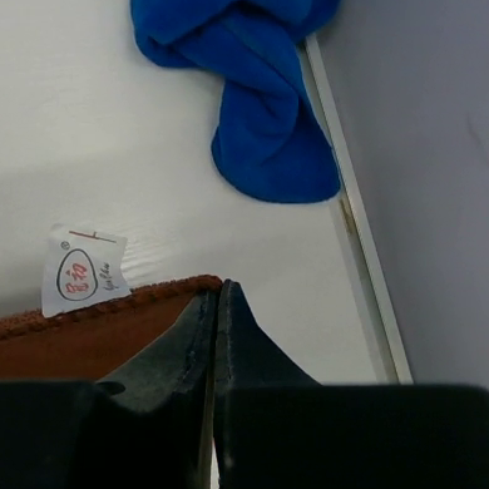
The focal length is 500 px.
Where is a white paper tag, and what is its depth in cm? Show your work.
Position in the image: (83, 276)
Edge pixels: (44, 270), (120, 270)
Span in pixels = 120 - 44 = 76 px
True span: about 4.0 cm
Distance = focal length * true span / span in pixels = 500 * 4.0 / 76 = 26.3 cm
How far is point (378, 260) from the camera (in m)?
0.345
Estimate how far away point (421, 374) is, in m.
0.352
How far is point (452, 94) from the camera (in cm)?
27.8
